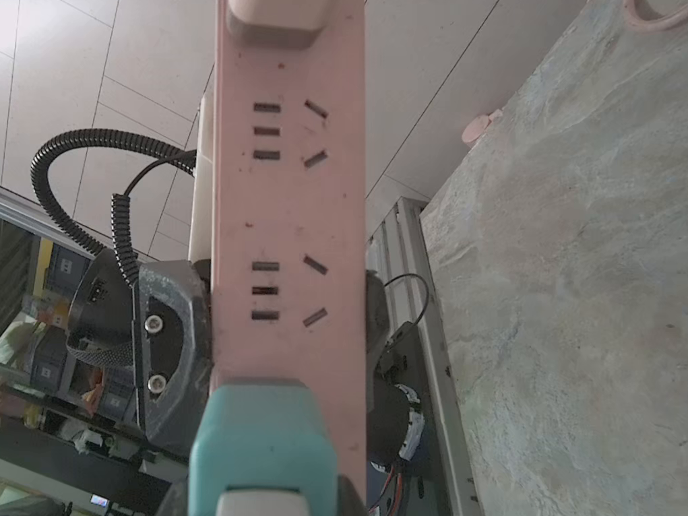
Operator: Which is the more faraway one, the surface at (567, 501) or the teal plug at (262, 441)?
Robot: the surface at (567, 501)
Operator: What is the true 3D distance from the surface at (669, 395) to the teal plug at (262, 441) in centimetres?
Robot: 24.1 centimeters
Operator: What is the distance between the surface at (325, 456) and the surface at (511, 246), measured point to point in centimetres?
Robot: 34.8 centimeters
